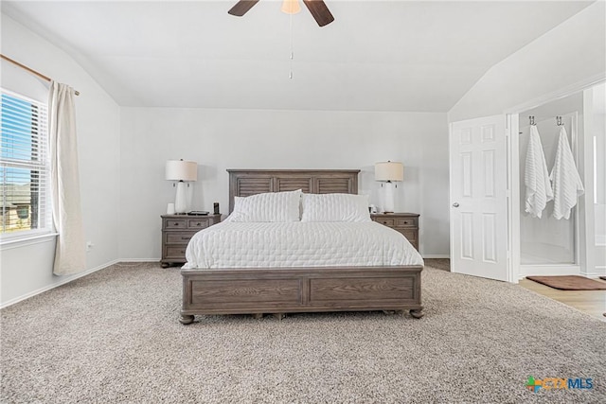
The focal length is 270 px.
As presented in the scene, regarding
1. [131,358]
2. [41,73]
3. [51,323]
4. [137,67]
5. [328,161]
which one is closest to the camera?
[131,358]

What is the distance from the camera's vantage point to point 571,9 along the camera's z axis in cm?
252

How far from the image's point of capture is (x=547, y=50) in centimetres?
283

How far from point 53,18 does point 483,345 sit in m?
4.76

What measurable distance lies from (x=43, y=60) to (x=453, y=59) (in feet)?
15.6

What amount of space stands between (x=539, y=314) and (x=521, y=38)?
113 inches

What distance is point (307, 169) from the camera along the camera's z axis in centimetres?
443

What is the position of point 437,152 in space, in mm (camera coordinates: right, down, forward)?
(2325, -849, 4707)

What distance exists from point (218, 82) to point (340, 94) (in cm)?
179

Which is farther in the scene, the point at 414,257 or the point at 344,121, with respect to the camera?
the point at 344,121

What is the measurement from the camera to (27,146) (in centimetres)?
288

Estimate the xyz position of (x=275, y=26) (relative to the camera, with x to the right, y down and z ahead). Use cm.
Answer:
(-30, -186, 290)

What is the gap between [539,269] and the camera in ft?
12.0

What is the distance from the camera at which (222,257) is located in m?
2.23

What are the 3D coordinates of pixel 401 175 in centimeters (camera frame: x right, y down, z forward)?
(156, -42, 432)

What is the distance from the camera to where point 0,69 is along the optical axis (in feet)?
8.28

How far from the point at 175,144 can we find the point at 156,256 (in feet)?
6.09

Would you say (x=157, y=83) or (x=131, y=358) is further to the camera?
(x=157, y=83)

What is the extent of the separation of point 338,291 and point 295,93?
9.98 ft

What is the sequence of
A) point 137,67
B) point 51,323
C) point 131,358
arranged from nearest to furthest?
1. point 131,358
2. point 51,323
3. point 137,67

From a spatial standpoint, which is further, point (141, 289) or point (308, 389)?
point (141, 289)

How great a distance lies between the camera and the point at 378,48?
3.25 meters

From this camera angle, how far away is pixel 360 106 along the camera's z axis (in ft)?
14.8
